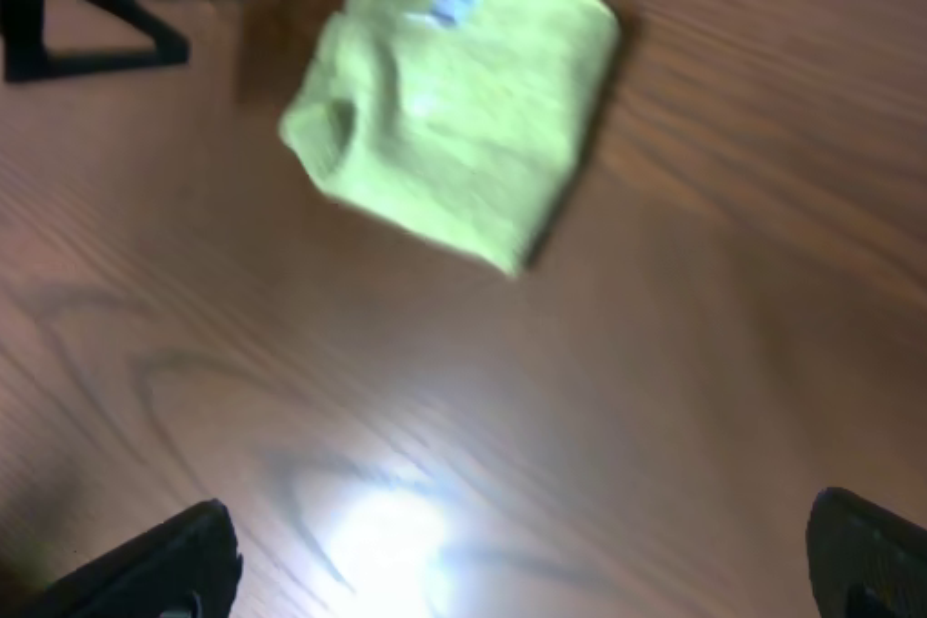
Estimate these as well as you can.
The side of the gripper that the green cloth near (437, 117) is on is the left.
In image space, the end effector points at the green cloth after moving up.
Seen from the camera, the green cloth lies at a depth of 29 centimeters.
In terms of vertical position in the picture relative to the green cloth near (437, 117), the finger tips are further down.
